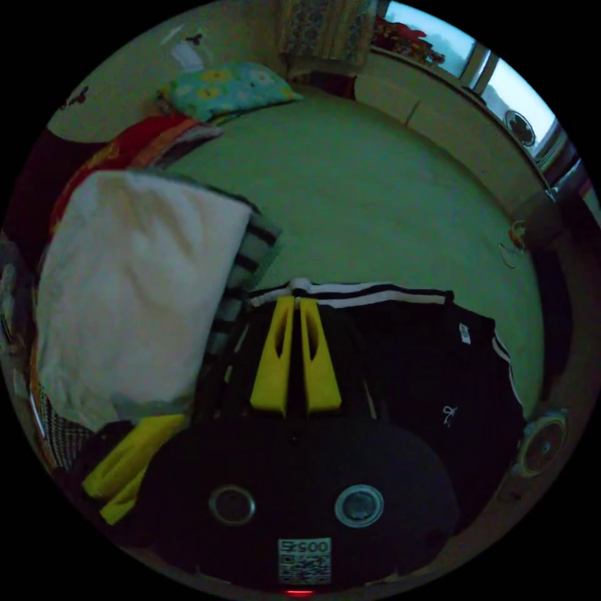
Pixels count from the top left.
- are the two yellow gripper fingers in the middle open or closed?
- Nearly closed
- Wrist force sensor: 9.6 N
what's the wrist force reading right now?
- The wrist force sensor reads 9.6 N.
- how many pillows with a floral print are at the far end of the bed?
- There is one floral pillow.
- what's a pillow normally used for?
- Resting your head while sleeping
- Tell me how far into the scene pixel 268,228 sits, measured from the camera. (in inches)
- Pixel 268,228 sits about 8.3in away.
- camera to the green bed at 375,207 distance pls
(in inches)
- It's about 13.6in away.
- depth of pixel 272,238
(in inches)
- Around 8.4in.
